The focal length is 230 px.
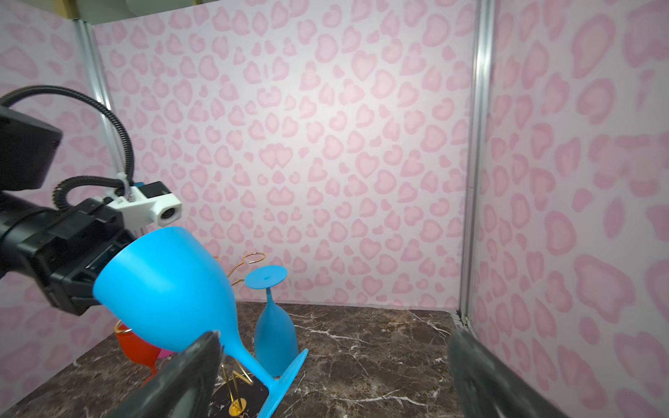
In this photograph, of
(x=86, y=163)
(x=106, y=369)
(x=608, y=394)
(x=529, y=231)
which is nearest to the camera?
(x=608, y=394)

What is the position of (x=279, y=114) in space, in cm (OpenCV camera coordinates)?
(-17.0, -28.8, 75.3)

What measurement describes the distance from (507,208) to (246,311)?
2.757ft

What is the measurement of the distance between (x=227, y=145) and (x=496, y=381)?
34.73 inches

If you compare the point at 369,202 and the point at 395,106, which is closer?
the point at 395,106

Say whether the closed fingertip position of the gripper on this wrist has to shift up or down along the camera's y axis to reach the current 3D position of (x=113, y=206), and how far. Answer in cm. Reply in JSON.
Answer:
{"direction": "up", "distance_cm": 5.4}

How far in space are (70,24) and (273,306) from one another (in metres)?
1.060

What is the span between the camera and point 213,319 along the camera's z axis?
21.2cm

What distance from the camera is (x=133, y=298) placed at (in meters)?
0.189

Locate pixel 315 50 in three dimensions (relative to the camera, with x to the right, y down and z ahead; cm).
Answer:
(-5.0, -43.9, 69.1)

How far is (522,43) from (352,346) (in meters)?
0.767

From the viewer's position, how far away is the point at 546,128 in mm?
416

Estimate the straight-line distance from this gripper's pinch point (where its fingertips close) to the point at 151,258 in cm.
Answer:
18.6

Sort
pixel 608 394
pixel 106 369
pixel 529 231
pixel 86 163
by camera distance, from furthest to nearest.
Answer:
pixel 86 163, pixel 106 369, pixel 529 231, pixel 608 394

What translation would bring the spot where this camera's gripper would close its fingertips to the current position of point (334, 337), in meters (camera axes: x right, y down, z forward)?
(0.008, 0.300, 0.596)

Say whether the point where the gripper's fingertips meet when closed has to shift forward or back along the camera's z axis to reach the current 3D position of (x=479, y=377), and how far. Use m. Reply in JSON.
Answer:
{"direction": "back", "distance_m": 0.020}

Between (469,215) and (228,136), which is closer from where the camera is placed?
(469,215)

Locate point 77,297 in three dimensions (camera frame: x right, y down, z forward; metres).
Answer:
(-0.238, 0.077, 0.218)

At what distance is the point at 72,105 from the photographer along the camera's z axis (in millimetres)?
745

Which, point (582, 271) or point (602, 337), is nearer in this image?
point (602, 337)

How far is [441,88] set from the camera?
0.649 meters

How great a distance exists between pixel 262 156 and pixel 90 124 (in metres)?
0.590

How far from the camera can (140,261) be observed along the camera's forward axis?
7.66 inches

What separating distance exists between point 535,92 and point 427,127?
10.35 inches

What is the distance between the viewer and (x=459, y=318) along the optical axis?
0.750 meters

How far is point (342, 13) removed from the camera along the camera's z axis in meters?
0.655

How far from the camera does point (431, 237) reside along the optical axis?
75.0cm
